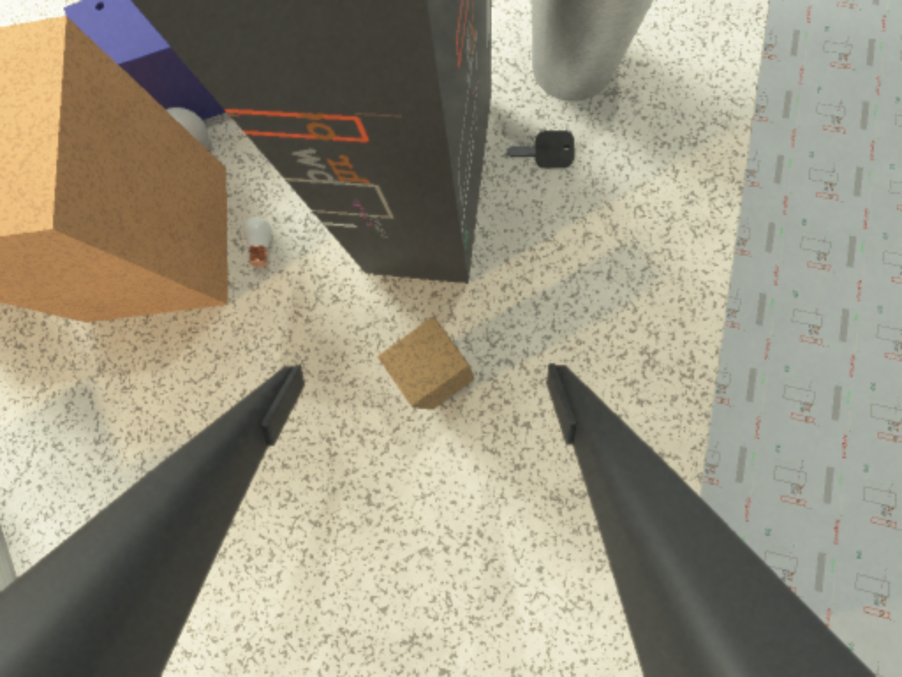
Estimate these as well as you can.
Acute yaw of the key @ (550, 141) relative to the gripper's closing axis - 1°
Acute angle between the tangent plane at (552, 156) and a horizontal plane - 2°
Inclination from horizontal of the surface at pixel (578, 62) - 83°
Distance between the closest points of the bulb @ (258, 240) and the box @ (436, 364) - 125 mm
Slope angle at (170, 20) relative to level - 90°
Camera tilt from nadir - 11°
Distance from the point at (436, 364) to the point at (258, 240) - 176 mm
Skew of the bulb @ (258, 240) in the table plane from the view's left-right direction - 85°
